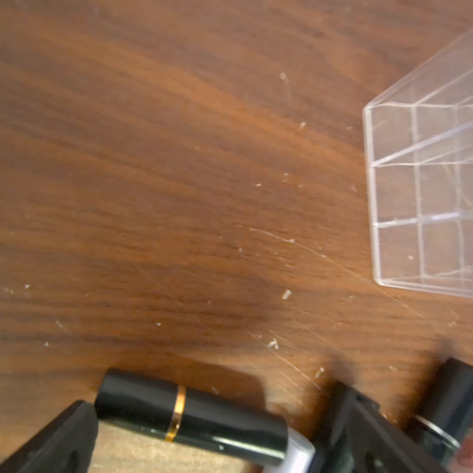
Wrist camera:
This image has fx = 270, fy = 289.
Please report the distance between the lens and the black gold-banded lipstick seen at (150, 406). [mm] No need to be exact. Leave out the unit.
103

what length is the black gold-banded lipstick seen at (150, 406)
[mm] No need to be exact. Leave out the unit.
81

